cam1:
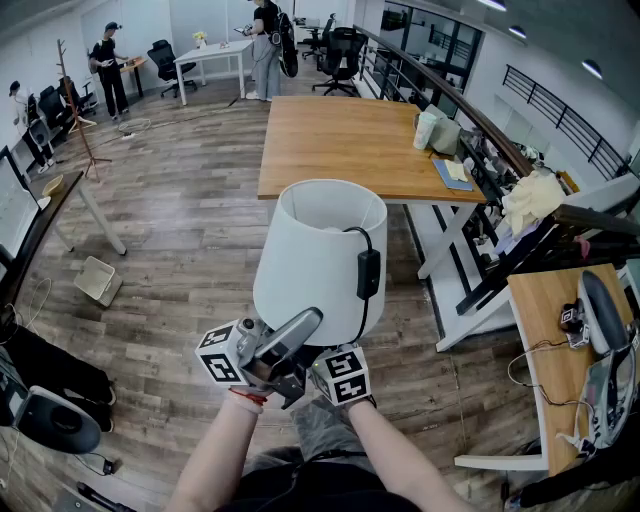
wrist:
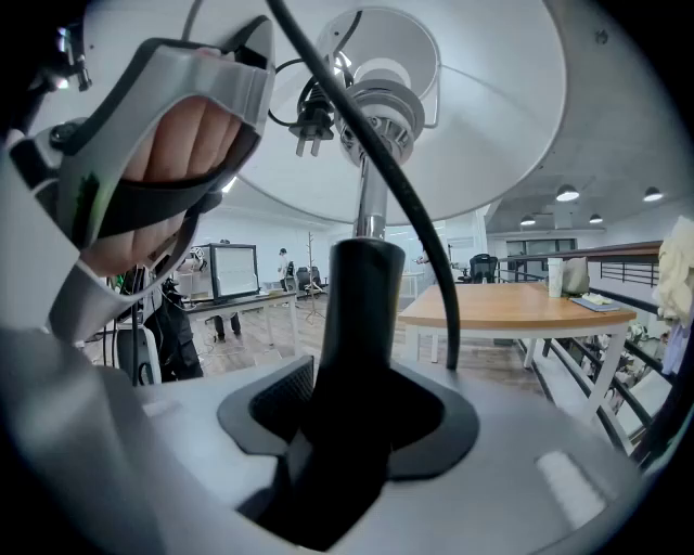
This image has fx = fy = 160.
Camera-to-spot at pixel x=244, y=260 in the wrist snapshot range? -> About 1.25 metres from the camera.
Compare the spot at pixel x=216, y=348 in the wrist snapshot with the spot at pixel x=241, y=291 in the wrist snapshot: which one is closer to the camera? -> Looks like the spot at pixel x=241, y=291 in the wrist snapshot.
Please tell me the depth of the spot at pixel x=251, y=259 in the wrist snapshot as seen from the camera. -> Looks like 1.29 metres.
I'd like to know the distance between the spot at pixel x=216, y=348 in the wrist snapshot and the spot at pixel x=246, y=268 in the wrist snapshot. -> They're about 1.52 metres apart.
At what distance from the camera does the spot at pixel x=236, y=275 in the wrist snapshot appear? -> 1.19 metres or so.
